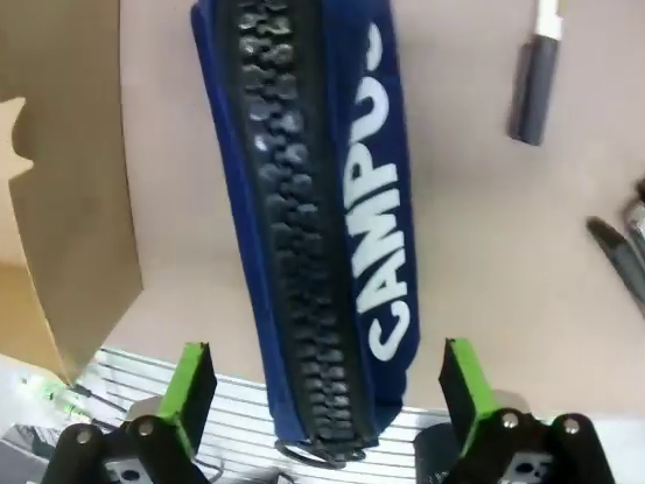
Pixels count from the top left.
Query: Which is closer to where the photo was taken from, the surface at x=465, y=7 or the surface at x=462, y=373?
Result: Pretty sure it's the surface at x=462, y=373.
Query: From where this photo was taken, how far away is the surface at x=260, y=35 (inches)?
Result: Maybe 4.0 in.
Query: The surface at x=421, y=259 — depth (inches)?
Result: The surface at x=421, y=259 sits about 8.4 in away.
